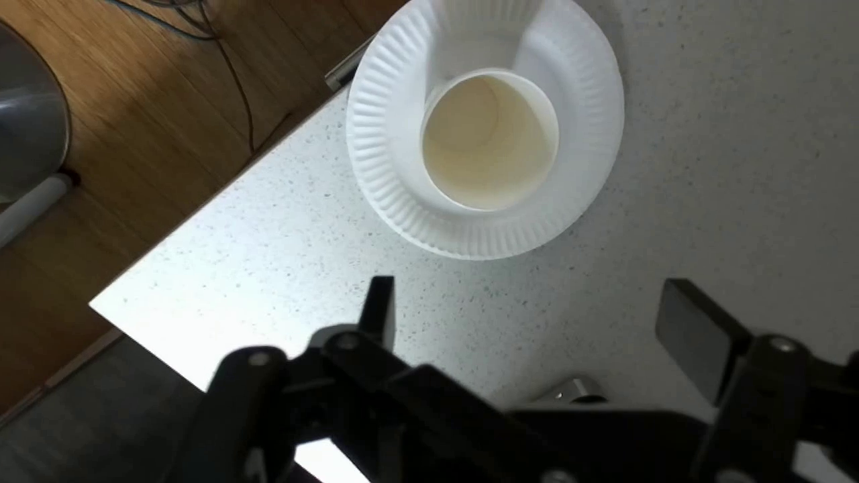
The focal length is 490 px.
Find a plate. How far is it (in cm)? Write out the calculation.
Position in the image: (448, 37)
Edges: (346, 129), (622, 129)
Size in pixels = 622 − 346 = 276 px
True size ≈ 23.0 cm
Distance from the camera = focal length × true size ÷ size in pixels = 490 × 23.0 ÷ 276 = 40.8 cm
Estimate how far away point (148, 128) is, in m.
1.204
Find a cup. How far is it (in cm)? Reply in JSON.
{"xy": [490, 119], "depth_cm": 40.0}
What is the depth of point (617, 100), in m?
0.402
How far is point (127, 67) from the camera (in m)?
1.141
